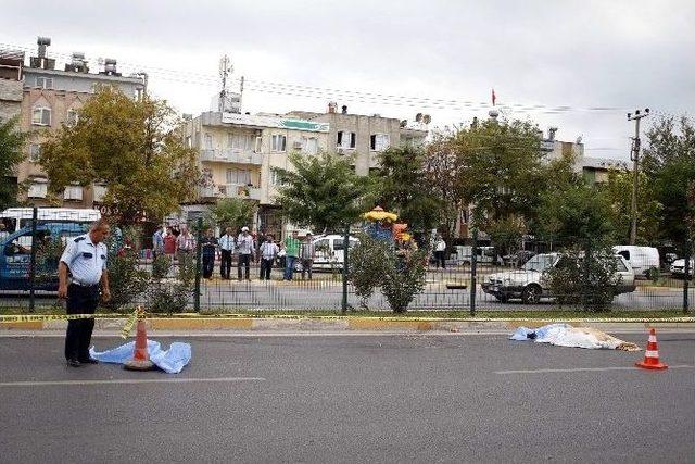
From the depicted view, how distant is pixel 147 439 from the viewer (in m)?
6.63

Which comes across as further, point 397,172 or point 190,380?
point 397,172

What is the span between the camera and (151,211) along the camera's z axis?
43781 mm

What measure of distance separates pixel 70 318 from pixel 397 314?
27.7 feet

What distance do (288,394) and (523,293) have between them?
1149 centimetres

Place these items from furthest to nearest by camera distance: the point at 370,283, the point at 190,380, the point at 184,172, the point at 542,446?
the point at 184,172 > the point at 370,283 > the point at 190,380 > the point at 542,446

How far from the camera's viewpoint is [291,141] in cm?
6406

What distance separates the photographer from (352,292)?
683 inches

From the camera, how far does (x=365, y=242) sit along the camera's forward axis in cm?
1723

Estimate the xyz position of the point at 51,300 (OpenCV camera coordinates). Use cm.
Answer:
(-582, 134, 1655)

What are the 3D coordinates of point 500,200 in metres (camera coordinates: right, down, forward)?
(10.99, -2.27, 60.66)

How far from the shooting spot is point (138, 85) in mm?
66812

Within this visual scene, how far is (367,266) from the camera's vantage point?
17078 millimetres

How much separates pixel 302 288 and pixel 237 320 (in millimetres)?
2824

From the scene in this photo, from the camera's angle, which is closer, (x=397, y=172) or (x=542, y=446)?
(x=542, y=446)

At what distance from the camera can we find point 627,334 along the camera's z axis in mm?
16672

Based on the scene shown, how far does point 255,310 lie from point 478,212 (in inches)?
1794

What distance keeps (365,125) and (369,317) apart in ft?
176

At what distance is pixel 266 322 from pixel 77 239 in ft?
18.8

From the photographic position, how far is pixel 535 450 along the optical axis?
675 cm

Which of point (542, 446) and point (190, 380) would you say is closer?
point (542, 446)

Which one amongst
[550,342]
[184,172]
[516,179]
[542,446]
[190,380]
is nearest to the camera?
[542,446]

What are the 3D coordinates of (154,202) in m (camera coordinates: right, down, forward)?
(-10.05, -1.53, 43.91)
